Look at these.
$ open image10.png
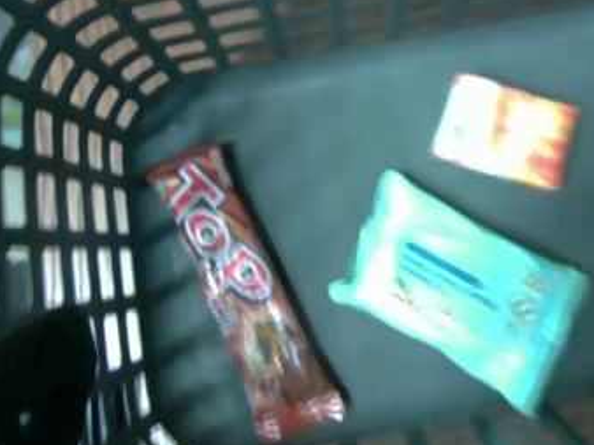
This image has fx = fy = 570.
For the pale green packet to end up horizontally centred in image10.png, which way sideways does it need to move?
left
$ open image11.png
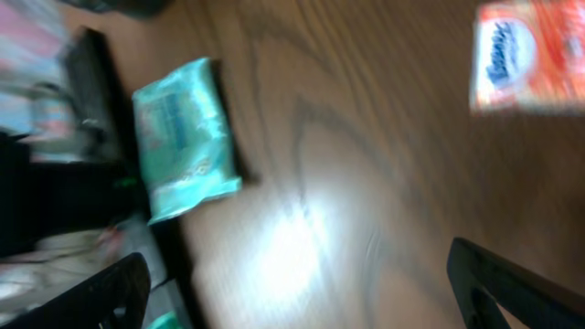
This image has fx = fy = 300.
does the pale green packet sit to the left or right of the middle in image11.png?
left
